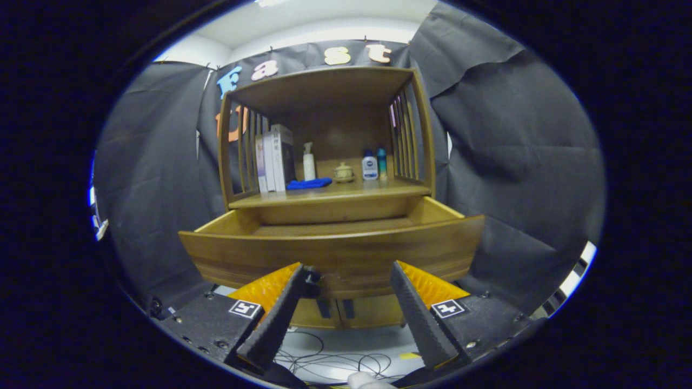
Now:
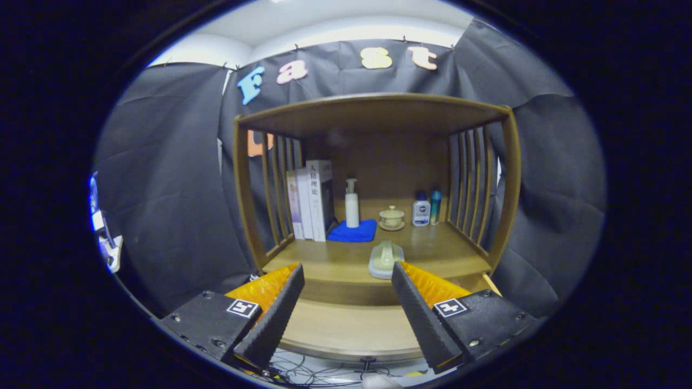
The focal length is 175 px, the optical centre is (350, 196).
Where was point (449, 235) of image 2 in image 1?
[395, 181]
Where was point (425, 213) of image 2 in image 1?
[373, 167]
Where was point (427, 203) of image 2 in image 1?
[373, 158]
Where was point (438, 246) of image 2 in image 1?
[382, 185]
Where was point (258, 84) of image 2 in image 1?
[235, 81]
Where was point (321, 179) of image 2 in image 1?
[282, 139]
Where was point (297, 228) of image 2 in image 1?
[261, 182]
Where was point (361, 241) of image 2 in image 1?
[316, 186]
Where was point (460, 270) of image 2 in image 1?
[400, 191]
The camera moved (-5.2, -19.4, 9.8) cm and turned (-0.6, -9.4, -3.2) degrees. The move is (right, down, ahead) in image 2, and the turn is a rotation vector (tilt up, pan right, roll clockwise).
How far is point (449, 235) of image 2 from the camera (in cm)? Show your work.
Match in image 1: (395, 181)
Lens distortion: too large to triangulate
Estimated depth ≈ 46.8 cm
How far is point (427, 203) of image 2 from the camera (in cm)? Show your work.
Match in image 1: (373, 158)
Lens distortion: too large to triangulate
Estimated depth ≈ 54.3 cm
